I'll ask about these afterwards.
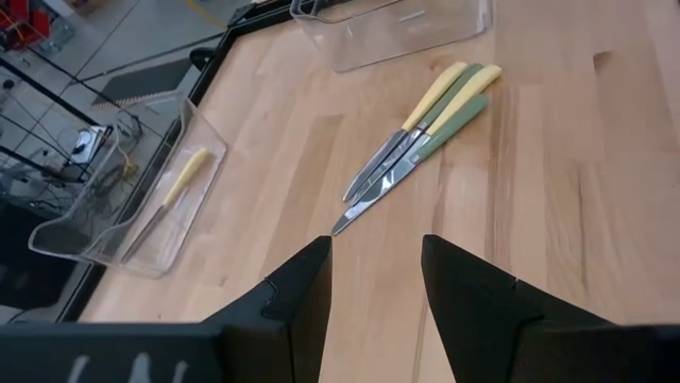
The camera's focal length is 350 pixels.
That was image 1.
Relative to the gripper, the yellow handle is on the right.
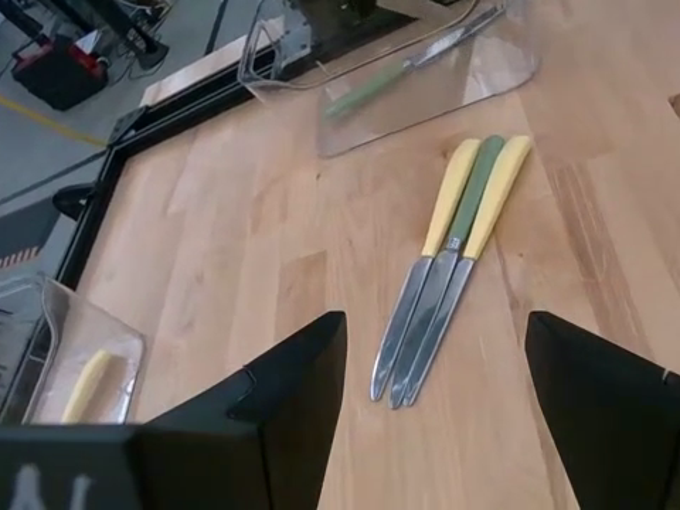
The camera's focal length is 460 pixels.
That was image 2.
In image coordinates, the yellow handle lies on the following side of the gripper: right.
